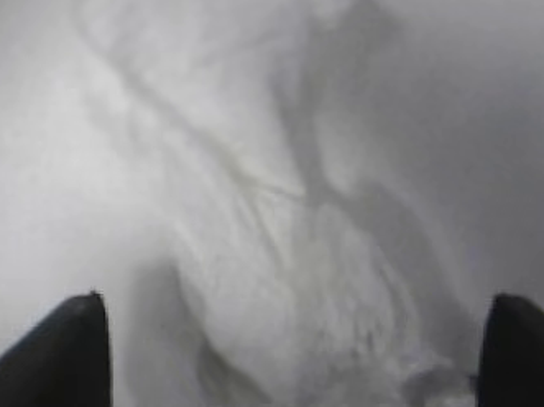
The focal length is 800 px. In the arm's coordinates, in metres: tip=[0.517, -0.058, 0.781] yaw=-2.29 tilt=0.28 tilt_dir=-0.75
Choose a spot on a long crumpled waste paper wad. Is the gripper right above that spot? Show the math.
Long crumpled waste paper wad: pixel (276, 248)
Where the gripper would land: (292, 336)
Error right in the picture ≈ -0.003 m
Error up in the picture ≈ 0.014 m
Picture right, in the arm's axes = (cos(yaw), sin(yaw)) = (cos(-2.29), sin(-2.29)) = (-0.659, -0.752)
Picture up, in the arm's axes = (-sin(yaw), cos(yaw)) = (0.752, -0.659)
Move = error right · picture right + error up · picture up = -0.003 · (-0.659, -0.752) + 0.014 · (0.752, -0.659) = (0.013, -0.007) m
New position = tip + move = (0.517, -0.058) + (0.013, -0.007) = (0.530, -0.065) m
Distance to move = √(0.013² + (-0.007)²) = 0.015 m
Lined up (within 0.02 m)? 0.015 < 0.02, so yes
